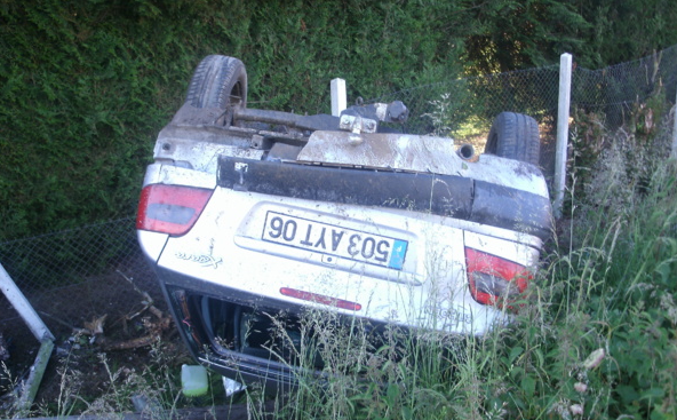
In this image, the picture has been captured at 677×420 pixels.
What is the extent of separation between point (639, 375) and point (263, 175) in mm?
1790

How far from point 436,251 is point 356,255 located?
0.37 metres

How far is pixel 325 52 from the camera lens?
629 centimetres

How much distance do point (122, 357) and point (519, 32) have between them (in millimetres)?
6911

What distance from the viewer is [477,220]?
244 cm

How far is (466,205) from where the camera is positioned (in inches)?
95.2

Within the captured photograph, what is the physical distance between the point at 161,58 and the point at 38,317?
2616 millimetres

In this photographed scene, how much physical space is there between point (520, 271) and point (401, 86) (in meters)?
4.84

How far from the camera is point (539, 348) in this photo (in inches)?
94.2

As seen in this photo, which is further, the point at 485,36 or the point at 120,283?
the point at 485,36

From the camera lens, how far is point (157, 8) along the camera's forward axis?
15.4 ft

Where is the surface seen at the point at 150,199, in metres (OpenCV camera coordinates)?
(-0.90, -0.05, 2.54)

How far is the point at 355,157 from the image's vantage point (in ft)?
8.62

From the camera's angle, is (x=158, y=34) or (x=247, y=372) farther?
(x=158, y=34)

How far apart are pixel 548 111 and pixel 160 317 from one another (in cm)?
529

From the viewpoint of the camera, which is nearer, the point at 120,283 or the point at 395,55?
the point at 120,283

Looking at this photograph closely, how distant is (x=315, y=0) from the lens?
594 cm

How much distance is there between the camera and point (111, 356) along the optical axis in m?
3.99

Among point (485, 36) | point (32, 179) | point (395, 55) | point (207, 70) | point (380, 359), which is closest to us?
point (380, 359)

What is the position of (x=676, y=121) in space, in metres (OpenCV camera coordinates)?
(4.00, -1.04, 6.24)

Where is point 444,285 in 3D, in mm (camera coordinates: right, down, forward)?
(488, 348, 2434)

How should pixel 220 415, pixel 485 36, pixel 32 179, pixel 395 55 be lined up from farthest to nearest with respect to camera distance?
1. pixel 485 36
2. pixel 395 55
3. pixel 32 179
4. pixel 220 415

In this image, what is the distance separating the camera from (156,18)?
4.93 meters
